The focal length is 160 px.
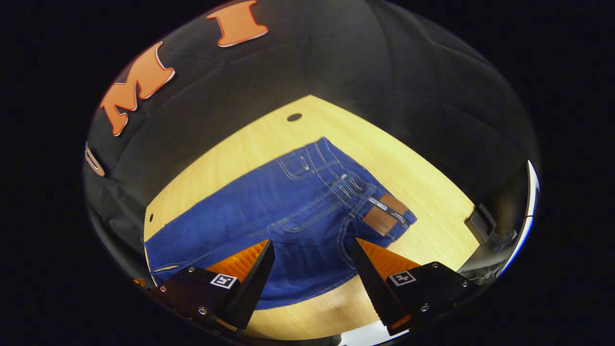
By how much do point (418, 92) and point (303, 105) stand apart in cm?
51.2

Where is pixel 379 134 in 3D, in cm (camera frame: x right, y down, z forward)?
(17.9, -12.1, 34.7)

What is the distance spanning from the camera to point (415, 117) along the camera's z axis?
532mm

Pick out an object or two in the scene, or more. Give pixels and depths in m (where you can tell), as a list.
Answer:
- jeans [269, 211]: 0.281 m
- grey fixture [480, 221]
- table [269, 143]: 0.442 m

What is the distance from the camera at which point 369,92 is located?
55.7 centimetres

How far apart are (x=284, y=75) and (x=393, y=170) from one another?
0.522 meters

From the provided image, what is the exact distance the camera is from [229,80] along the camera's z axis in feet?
1.197

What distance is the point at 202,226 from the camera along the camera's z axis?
301 mm

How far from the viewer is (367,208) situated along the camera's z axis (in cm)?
20.6

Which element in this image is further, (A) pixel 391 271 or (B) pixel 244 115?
(B) pixel 244 115

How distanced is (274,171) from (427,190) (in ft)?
1.093

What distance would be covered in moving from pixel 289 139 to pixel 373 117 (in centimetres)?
48.4

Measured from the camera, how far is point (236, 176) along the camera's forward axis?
39.2cm

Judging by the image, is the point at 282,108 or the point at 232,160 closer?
the point at 232,160

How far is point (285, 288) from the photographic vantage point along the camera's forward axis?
6.97 inches

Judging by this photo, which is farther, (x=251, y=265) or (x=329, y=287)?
(x=329, y=287)

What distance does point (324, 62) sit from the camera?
45.7cm

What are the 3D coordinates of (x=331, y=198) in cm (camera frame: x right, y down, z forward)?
(4.0, 4.2, 26.1)
